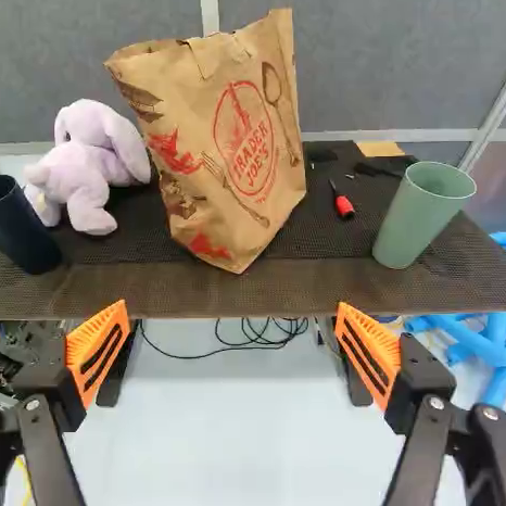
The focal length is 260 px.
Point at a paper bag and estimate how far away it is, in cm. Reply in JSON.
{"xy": [233, 148], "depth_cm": 43.7}
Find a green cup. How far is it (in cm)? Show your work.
Location: (418, 225)
Endpoints: (395, 193), (439, 233)
Span in the image = sqrt((439 - 395)^2 + (233 - 193)^2) = 59 px
True span ≈ 9.0 cm
Distance = focal length * true span / span in the image = 260 * 9.0 / 59 = 39.7 cm
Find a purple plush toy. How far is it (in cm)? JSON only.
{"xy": [84, 169], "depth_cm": 52.6}
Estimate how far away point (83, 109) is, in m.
0.549
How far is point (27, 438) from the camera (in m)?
0.091
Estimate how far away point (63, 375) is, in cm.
11.3
